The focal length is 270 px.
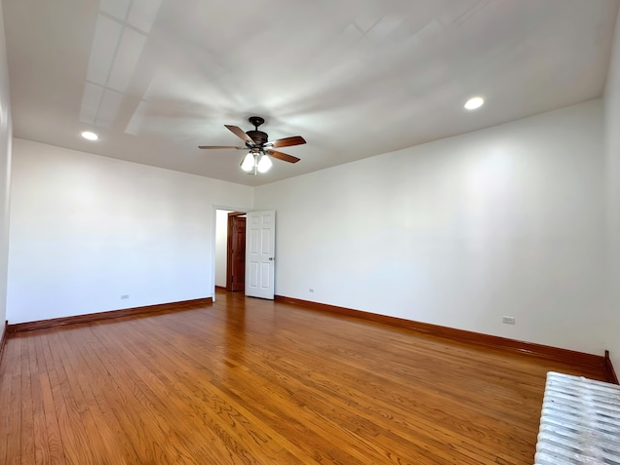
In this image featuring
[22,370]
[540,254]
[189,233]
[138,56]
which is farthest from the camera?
[189,233]

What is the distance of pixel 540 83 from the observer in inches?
106

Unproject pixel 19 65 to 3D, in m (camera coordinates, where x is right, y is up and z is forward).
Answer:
(-2.56, 1.47, 2.42)

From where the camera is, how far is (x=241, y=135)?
298 cm

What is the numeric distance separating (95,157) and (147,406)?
453cm

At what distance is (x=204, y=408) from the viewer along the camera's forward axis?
212 cm

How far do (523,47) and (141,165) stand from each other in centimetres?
590

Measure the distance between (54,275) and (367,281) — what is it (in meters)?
5.12

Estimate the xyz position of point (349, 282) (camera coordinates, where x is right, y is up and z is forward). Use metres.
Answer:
(0.74, -0.94, 5.15)

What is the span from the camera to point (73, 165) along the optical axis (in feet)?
15.1

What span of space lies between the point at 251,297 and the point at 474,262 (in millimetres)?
4979

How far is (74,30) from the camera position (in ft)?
6.73

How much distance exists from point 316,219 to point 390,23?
13.3 ft

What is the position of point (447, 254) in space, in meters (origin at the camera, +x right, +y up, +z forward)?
(2.01, -0.33, 3.98)

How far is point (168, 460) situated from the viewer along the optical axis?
5.28 feet

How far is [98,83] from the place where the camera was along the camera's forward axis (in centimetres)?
267

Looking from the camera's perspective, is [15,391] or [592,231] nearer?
[15,391]

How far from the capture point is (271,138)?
4.00 m

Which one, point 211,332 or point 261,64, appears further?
point 211,332

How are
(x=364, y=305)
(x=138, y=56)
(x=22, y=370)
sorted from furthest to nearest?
(x=364, y=305)
(x=22, y=370)
(x=138, y=56)

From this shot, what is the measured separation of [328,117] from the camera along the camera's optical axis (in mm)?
3332

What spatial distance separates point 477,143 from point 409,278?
2153mm
